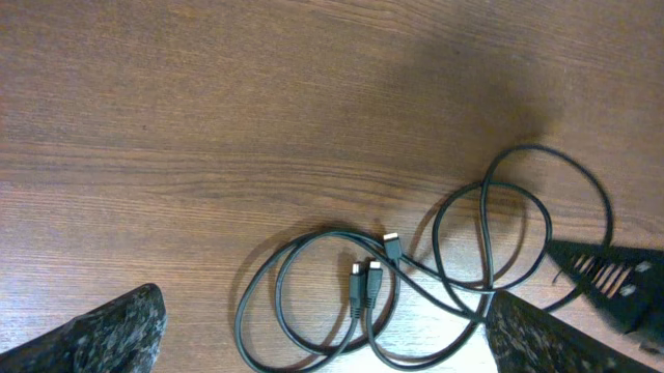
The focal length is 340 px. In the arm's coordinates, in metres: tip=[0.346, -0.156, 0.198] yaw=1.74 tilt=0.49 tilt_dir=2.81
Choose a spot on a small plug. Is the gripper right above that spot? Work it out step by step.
Small plug: pixel (375, 278)
Going straight down, the gripper lands at: (272, 216)
Offset right in the image ≈ 0.095 m
Offset up in the image ≈ -0.058 m
Image right, in the arm's axes = (cos(yaw), sin(yaw)) = (cos(1.74), sin(1.74)) = (-0.168, 0.986)
Image up, in the arm's axes = (-sin(yaw), cos(yaw)) = (-0.986, -0.168)
Move = offset right × image right + offset up × image up = 0.095 × (-0.168, 0.986) + (-0.058) × (-0.986, -0.168) = (0.041, 0.103) m
New position = tip + move = (0.346, -0.156) + (0.041, 0.103) = (0.387, -0.053) m
Length of the move = √(0.041² + 0.103²) = 0.111 m
Lined up (within 0.02 m)? 0.111 ≥ 0.02, so no
